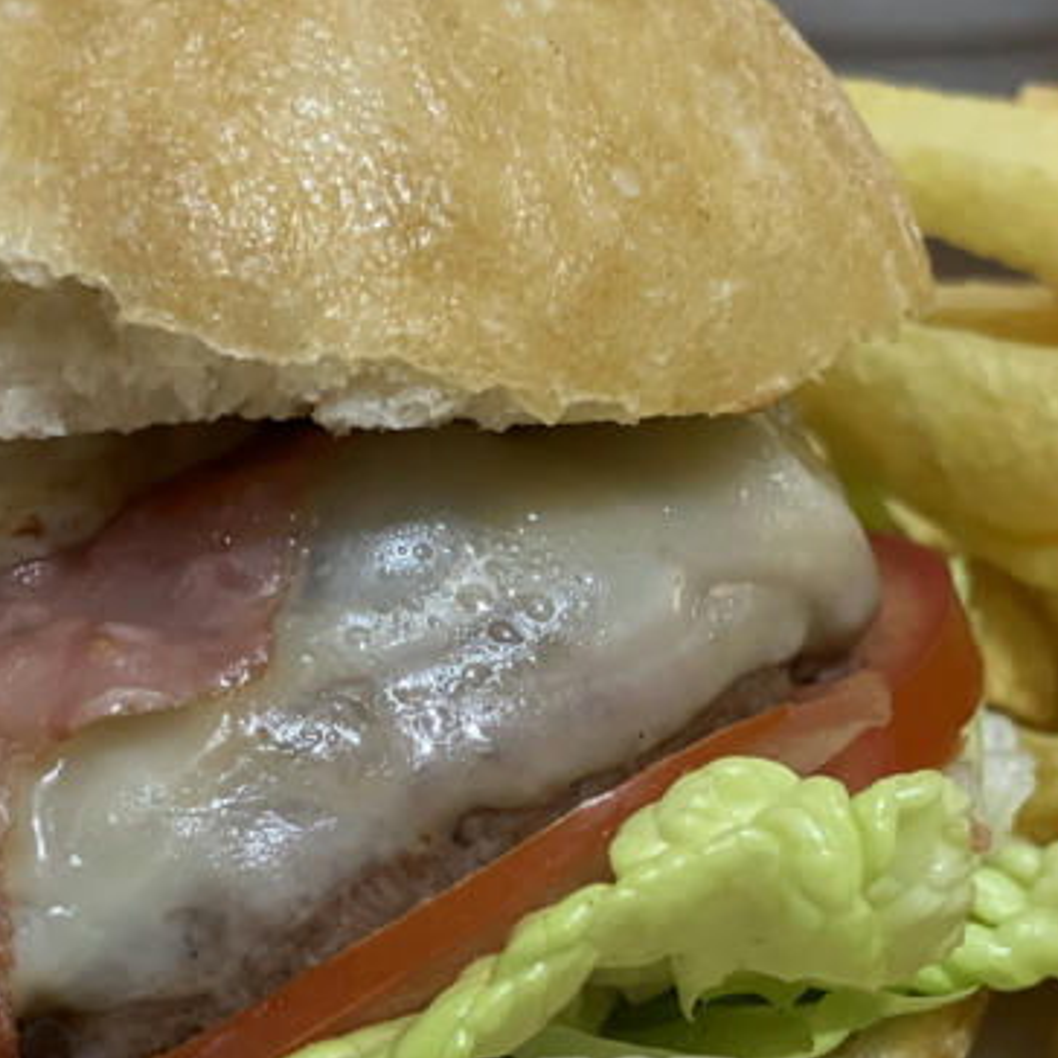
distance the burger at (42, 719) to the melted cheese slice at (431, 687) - 3 centimetres.
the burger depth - 22 centimetres.
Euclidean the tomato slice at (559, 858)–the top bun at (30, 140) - 6 centimetres.
